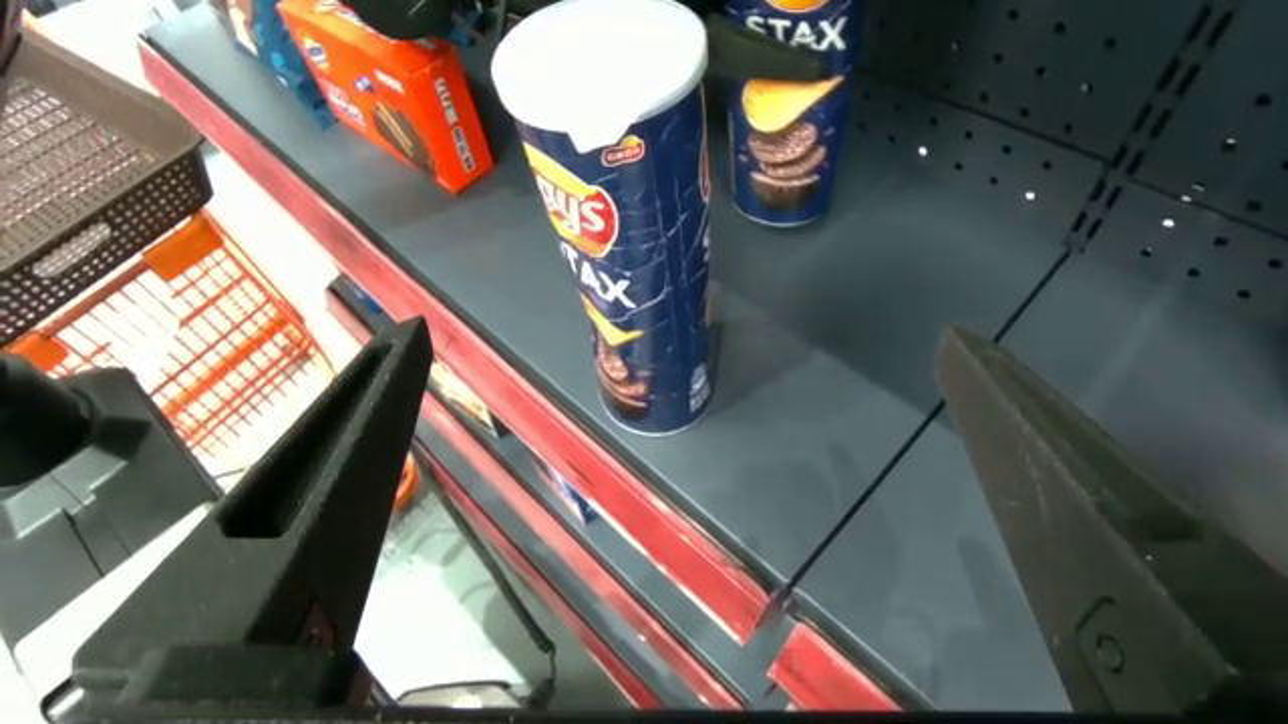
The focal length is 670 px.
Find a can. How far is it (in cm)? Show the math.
Location: (789, 117)
Edge pixels: (729, 113), (846, 113)
Size in the image = 846 - 729 = 117 px
Actual size ≈ 6.4 cm
Distance from the camera = focal length * actual size / size in the image = 670 * 6.4 / 117 = 36.6 cm
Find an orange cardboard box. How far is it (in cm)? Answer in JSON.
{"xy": [391, 81], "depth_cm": 44.3}
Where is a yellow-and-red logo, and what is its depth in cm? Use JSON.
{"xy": [578, 204], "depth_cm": 23.1}
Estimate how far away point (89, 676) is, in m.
0.063
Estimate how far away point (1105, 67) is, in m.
0.352
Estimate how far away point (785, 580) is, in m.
0.316
